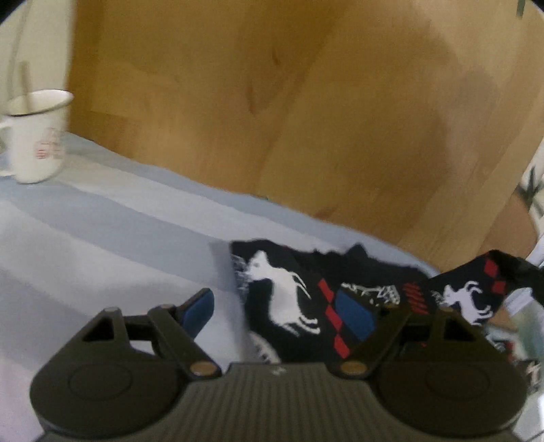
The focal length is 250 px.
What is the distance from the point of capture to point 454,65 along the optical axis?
0.214 metres

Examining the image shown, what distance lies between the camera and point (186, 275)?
21.1 cm

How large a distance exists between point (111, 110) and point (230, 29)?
0.185 m

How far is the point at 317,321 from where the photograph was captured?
0.662 ft

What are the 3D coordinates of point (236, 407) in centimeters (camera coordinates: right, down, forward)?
(-0.9, 3.7, 4.6)

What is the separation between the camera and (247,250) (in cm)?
23.0

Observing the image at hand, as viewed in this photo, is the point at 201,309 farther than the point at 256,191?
No

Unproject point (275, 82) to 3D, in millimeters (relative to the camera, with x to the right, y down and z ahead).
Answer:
(-2, -176, 254)

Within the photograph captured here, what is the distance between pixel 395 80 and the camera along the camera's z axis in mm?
243

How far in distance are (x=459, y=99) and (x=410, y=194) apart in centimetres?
17.1

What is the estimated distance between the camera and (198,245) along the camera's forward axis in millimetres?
242

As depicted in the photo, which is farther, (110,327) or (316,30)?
(316,30)

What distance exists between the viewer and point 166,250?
22.0 centimetres

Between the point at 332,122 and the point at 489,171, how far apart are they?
300 mm

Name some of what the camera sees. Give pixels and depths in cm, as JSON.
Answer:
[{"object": "striped bed", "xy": [102, 245], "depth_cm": 18.8}]

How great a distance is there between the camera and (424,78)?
0.235 metres

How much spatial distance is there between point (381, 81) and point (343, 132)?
0.084 m

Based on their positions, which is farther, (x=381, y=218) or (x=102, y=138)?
(x=381, y=218)
